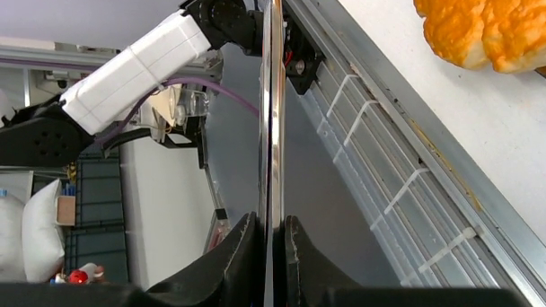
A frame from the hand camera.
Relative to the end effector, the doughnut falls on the right.
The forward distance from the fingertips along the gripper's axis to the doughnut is 10.9cm.
